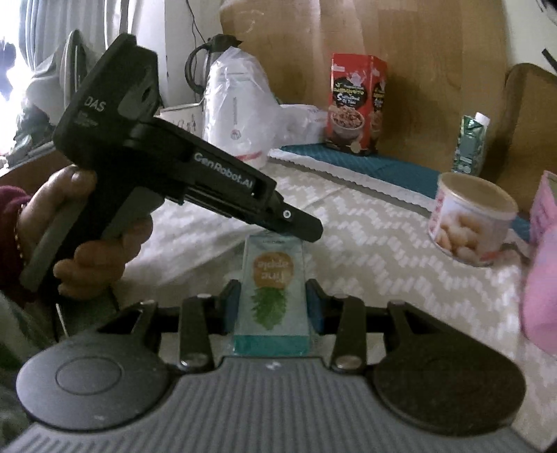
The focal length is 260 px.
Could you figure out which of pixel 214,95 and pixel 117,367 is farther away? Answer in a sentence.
Pixel 214,95 lies farther out.
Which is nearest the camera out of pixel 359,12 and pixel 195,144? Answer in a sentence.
Pixel 195,144 is the nearer one.
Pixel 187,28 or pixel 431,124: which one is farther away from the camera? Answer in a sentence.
I'd go with pixel 187,28.
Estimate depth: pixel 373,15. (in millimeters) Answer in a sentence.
That's 367mm.
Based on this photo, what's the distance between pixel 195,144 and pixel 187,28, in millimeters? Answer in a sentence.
I'd say 850mm.
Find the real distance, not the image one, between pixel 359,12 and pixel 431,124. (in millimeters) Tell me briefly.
approx 278mm
